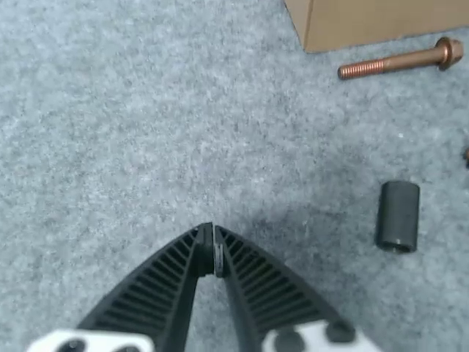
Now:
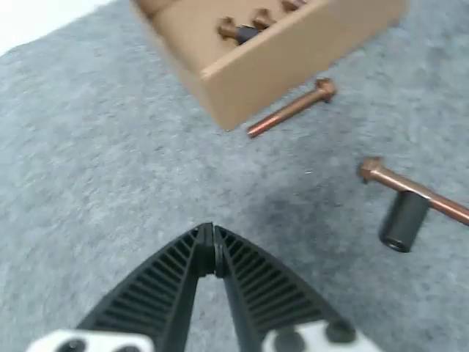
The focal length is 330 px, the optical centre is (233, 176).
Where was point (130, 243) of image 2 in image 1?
[165, 144]
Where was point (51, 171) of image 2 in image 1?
[98, 44]
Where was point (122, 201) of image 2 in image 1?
[169, 98]
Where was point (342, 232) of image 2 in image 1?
[426, 213]
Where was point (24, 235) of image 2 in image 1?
[46, 98]
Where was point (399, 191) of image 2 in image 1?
out of view
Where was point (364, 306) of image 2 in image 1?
[432, 304]
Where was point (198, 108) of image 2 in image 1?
[285, 31]
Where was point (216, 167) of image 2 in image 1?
[290, 97]
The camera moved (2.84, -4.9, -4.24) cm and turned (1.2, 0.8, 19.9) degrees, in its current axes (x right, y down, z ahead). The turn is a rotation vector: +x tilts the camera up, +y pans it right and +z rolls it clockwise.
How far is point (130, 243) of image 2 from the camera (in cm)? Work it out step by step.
Same point in image 1: (165, 144)
Lens distortion: small
With the camera's turn undone = (165, 144) rotated by (-1.2, -0.8, -19.9) degrees = (155, 177)
Parallax in y = 177 - 243 = -66 px
Pixels from centre = 177 - 176 = 1 px
Depth = (focal length × move down - pixels from centre × move ahead) / parallax = (330 × (-4.9) - 1 × (-4.24)) / (-66) = (-1617 - (-4.24)) / (-66) = -1612.76 / (-66) = 24.4 cm
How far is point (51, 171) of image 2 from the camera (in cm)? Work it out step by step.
Same point in image 1: (98, 44)
Lens distortion: small
With the camera's turn undone = (98, 44) rotated by (-1.2, -0.8, -19.9) degrees = (58, 105)
Parallax in y = 105 - 171 = -66 px
Pixels from centre = 105 - 176 = -71 px
Depth = (focal length × move down - pixels from centre × move ahead) / parallax = (330 × (-4.9) - (-71) × (-4.24)) / (-66) = (-1617 - 301.04) / (-66) = -1918.04 / (-66) = 29.1 cm
